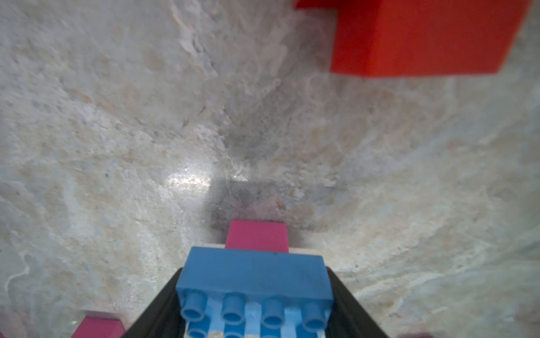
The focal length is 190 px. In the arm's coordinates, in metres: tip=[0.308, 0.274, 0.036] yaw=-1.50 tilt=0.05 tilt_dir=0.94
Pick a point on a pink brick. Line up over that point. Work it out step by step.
Pink brick: at (257, 235)
Going straight down, the gripper lands at: (261, 240)
Gap right in the picture ≈ -0.002 m
Gap up in the picture ≈ 0.014 m
Picture right, in the arm's axes = (cos(yaw), sin(yaw)) = (cos(-1.50), sin(-1.50)) = (0.071, -0.997)
Picture up, in the arm's axes = (-sin(yaw), cos(yaw)) = (0.997, 0.071)
Move = gap right × picture right + gap up × picture up = -0.002 × (0.071, -0.997) + 0.014 × (0.997, 0.071) = (0.014, 0.003) m
New position = tip + move = (0.308, 0.274) + (0.014, 0.003) = (0.322, 0.277) m
Distance to move = √(0.014² + 0.003²) = 0.014 m
Lined up already (within 0.02 m)? 0.014 < 0.02, so yes
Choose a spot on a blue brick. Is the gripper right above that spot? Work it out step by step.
Blue brick: at (251, 266)
Going straight down, the gripper lands at: (261, 240)
Gap right in the picture ≈ -0.004 m
Gap up in the picture ≈ 0.020 m (measured in the arm's xy plane; from this camera angle, the point appears below the landing spot)
Picture right, in the arm's axes = (cos(yaw), sin(yaw)) = (cos(-1.50), sin(-1.50)) = (0.071, -0.997)
Picture up, in the arm's axes = (-sin(yaw), cos(yaw)) = (0.997, 0.071)
Move = gap right × picture right + gap up × picture up = -0.004 × (0.071, -0.997) + 0.020 × (0.997, 0.071) = (0.020, 0.005) m
New position = tip + move = (0.308, 0.274) + (0.020, 0.005) = (0.328, 0.279) m
Distance to move = √(0.020² + 0.005²) = 0.021 m
Lined up (within 0.02 m)? 0.021 ≥ 0.02, so no
